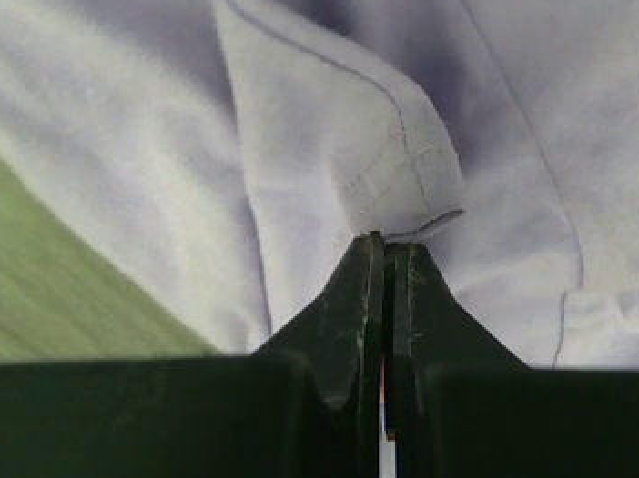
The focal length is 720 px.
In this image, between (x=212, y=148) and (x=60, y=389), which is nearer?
(x=60, y=389)

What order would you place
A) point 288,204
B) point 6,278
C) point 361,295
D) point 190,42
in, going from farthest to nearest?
point 6,278 → point 288,204 → point 190,42 → point 361,295

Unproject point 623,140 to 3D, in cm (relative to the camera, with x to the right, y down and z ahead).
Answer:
(7.7, -2.5, 17.3)

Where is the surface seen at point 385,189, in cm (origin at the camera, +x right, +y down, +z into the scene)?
(1.5, -1.1, 16.1)

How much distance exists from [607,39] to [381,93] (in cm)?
5.6

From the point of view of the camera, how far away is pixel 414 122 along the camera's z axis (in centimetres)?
15.3

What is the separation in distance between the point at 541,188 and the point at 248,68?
7.9 centimetres

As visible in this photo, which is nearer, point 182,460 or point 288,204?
point 182,460

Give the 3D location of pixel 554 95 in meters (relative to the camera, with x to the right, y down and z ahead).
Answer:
(0.057, -0.035, 0.167)

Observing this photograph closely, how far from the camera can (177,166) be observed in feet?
0.596

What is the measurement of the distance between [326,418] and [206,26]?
13.0cm

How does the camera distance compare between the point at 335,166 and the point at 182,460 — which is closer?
the point at 182,460

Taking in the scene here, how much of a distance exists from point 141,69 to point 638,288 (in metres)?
0.149

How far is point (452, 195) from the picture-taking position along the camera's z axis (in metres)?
0.161

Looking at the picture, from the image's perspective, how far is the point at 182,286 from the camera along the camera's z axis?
0.215 m

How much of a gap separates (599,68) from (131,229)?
128mm

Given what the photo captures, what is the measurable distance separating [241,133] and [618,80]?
9.2 centimetres

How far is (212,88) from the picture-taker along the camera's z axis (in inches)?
6.52

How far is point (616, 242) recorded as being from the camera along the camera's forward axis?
0.625ft

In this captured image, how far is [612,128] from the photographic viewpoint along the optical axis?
17.1cm

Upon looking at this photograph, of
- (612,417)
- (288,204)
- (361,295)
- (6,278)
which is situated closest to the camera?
(612,417)

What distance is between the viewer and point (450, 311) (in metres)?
0.100

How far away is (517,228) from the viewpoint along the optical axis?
18.0 centimetres
